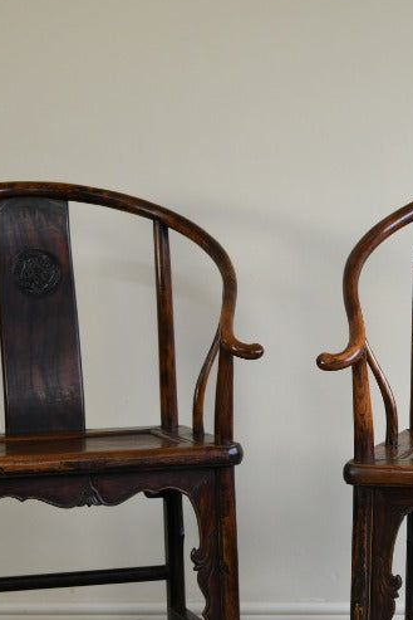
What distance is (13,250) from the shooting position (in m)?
2.45

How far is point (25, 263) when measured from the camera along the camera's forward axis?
8.06 feet

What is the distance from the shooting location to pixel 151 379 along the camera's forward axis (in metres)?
2.77

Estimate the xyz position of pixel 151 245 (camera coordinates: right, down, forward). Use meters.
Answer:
(-0.11, -0.13, 2.79)

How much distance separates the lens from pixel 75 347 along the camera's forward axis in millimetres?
2462

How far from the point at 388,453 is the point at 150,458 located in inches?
15.0

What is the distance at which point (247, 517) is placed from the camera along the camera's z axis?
2765mm

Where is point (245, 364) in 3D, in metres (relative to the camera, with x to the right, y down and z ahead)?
(0.08, 0.11, 2.79)

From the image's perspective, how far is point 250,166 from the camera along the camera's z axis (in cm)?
276

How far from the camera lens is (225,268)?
91.0 inches

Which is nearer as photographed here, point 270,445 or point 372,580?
point 372,580

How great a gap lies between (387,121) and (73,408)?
884mm

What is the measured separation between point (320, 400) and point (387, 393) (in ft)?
1.76

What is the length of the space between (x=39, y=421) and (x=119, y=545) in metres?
0.49

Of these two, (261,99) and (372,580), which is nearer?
(372,580)

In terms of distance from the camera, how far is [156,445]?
86.5 inches

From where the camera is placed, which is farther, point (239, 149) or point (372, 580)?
point (239, 149)

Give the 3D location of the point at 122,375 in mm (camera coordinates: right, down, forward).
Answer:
(-175, 137, 2776)

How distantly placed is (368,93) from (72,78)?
613 millimetres

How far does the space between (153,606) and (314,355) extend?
626 mm

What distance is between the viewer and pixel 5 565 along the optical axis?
9.17 ft
